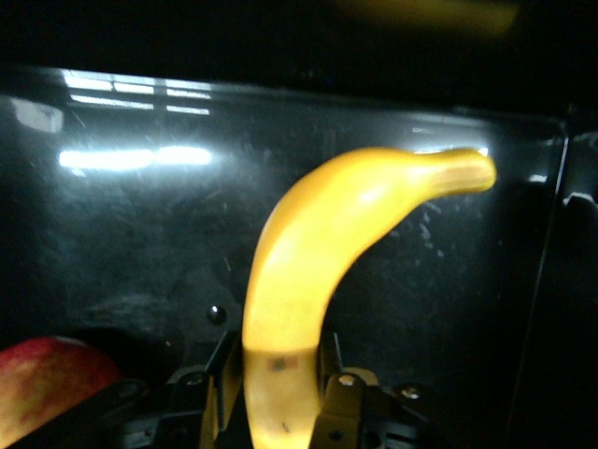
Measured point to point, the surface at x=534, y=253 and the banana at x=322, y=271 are 10.4 cm apart.
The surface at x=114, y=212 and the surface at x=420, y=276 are 14.8 cm apart.
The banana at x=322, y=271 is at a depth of 13.3 cm.
